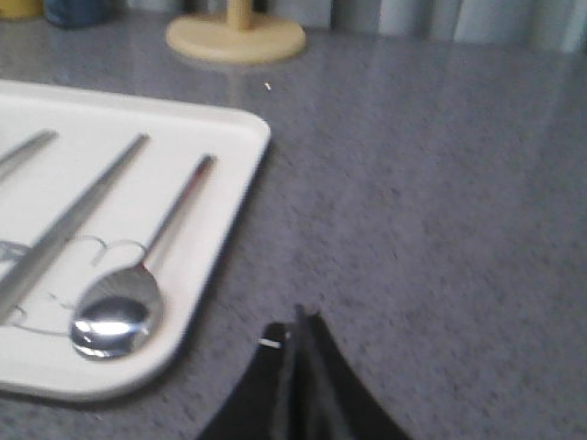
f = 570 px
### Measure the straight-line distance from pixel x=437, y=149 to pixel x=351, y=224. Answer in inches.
4.9 in or so.

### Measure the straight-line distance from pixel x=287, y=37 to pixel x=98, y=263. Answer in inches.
14.7 in or so.

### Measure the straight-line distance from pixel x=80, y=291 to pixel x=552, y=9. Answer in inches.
23.2 in or so.

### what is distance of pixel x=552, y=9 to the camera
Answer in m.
Depth: 0.633 m.

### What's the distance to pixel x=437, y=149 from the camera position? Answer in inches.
16.7 in.

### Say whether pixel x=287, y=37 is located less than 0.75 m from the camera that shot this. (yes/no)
yes

